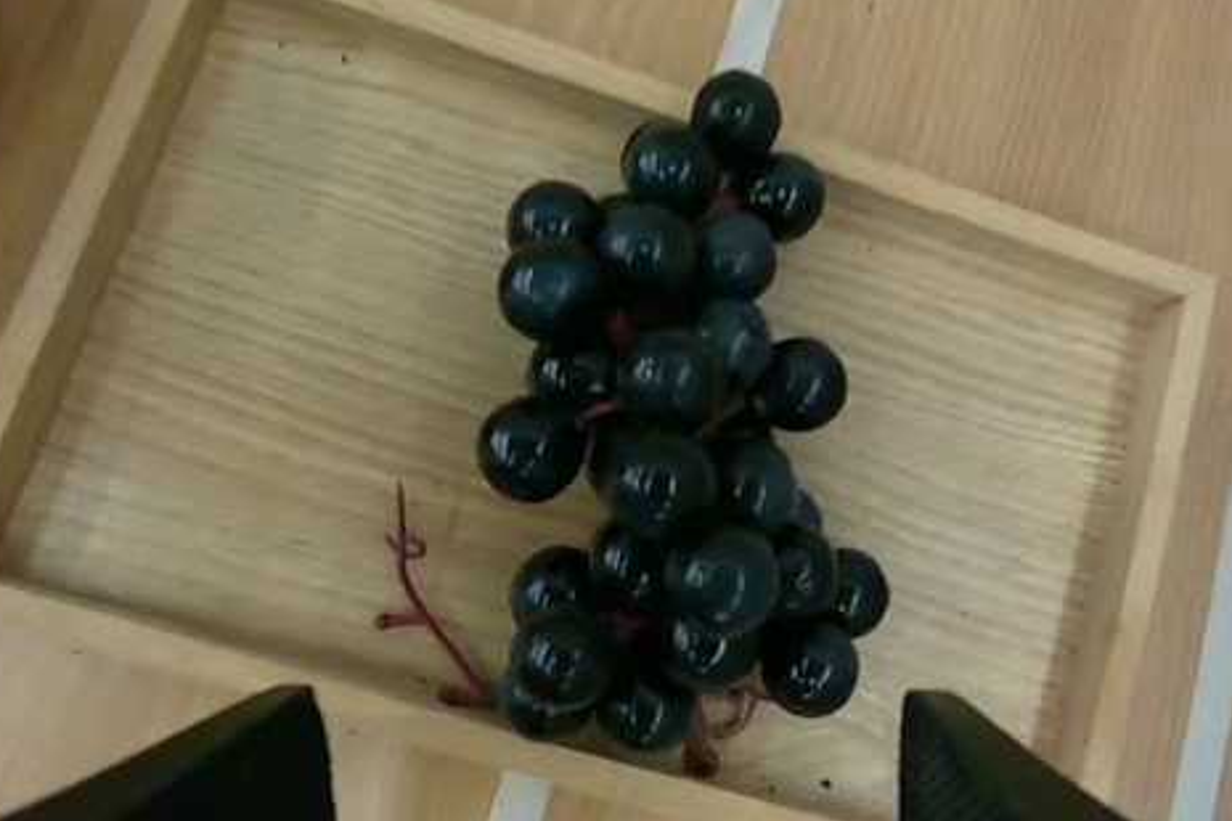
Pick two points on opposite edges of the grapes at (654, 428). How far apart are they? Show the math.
True span ~ 7.6 cm
Opposite edges: (479, 444), (835, 413)
Apparent span = sqrt((835 - 479)**2 + (444 - 413)**2) = 357 px
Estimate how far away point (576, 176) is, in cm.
25.3
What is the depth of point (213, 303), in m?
0.24
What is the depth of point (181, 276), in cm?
23.7
